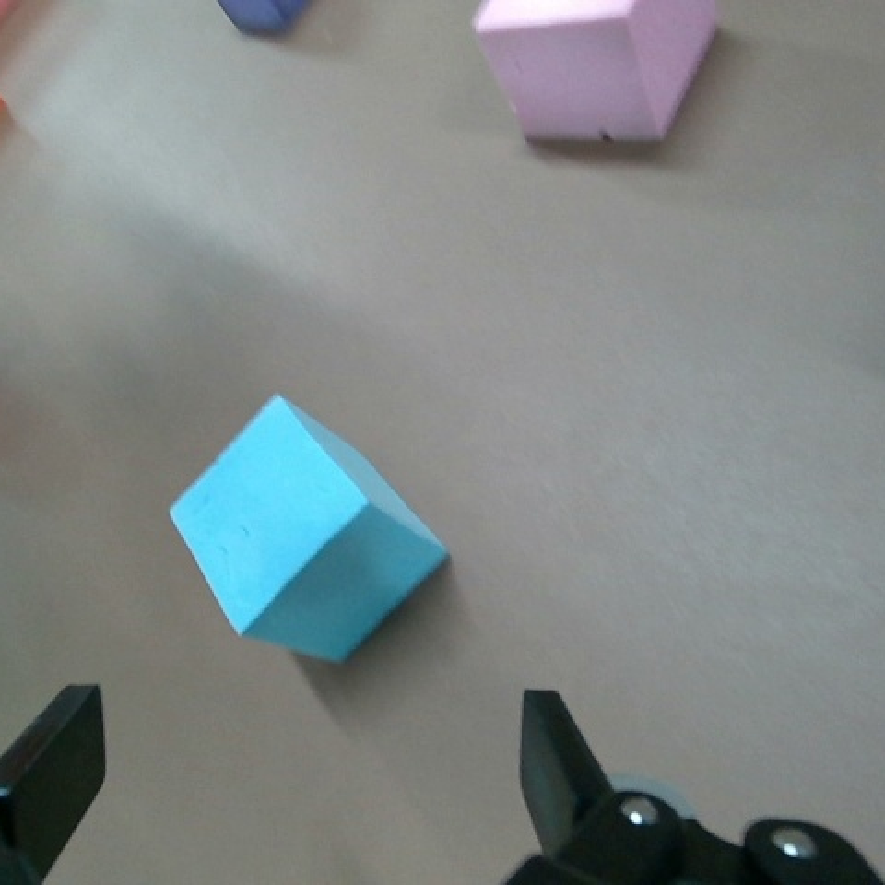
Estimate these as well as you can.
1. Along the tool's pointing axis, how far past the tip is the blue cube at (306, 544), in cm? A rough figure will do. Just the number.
6
